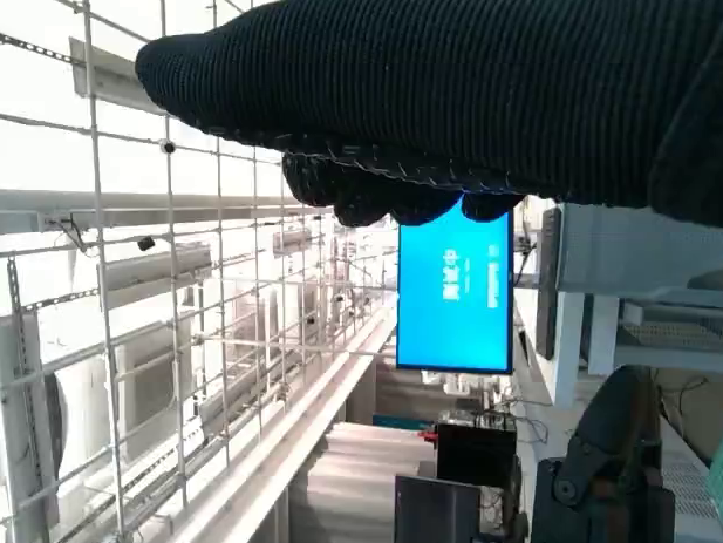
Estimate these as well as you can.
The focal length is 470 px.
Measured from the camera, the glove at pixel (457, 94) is 5.7 cm away.
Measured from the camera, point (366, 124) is 6.3 cm away.
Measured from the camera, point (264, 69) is 6.6 cm away.
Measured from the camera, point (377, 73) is 6.0 cm away.
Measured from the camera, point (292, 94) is 6.6 cm away.
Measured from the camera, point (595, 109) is 5.2 cm away.
